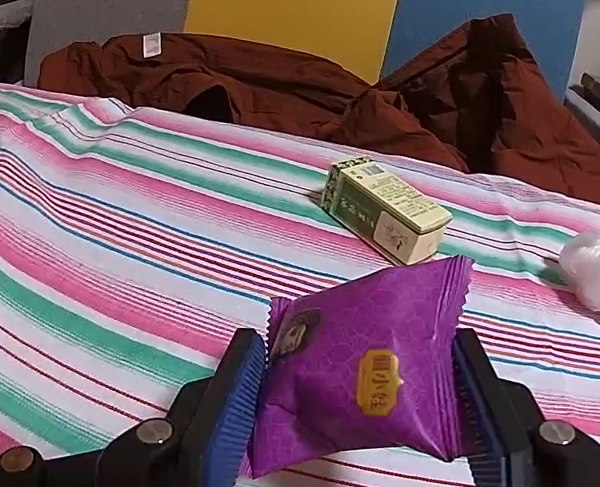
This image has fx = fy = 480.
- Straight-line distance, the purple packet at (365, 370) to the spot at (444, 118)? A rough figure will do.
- 70 cm or so.
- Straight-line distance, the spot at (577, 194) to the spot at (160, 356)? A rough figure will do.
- 59 cm or so.
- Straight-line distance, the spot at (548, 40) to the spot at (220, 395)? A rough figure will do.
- 93 cm or so.
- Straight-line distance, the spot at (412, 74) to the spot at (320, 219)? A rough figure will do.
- 46 cm or so.
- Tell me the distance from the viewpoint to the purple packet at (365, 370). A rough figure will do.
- About 10 cm.
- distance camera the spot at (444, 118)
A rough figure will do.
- I'd estimate 73 cm.
